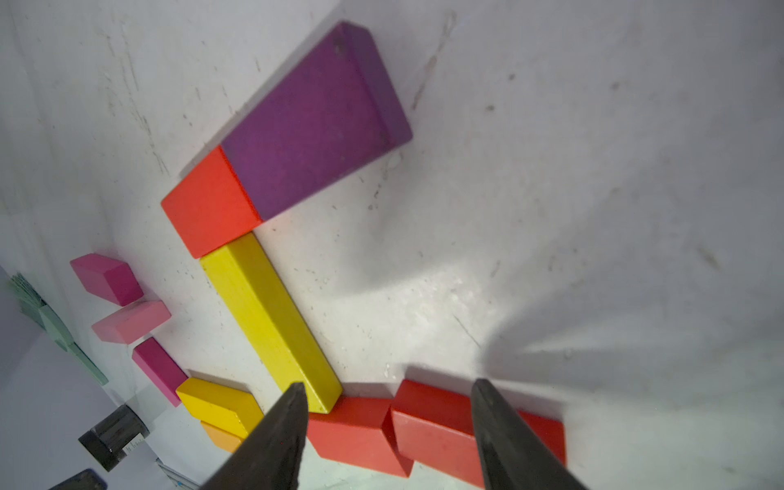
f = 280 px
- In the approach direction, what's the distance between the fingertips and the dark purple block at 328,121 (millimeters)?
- 15 mm
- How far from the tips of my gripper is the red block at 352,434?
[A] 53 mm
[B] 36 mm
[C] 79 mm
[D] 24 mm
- A
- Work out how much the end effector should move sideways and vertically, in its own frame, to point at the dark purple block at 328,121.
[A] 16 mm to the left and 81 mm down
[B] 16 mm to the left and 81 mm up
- B
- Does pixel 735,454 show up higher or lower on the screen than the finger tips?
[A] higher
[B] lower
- B
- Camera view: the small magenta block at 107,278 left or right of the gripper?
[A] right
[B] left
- B
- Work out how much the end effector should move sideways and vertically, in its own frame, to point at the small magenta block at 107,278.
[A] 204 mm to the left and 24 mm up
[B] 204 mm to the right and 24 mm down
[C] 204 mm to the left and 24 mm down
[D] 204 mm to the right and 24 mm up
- C
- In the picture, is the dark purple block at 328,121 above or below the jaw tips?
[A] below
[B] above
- B
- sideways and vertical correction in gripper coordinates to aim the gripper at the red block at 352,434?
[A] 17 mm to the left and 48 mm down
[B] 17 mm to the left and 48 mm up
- A
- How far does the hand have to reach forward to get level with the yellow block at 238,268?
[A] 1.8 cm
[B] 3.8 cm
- B
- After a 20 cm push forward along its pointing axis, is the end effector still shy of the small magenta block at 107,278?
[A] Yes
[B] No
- B
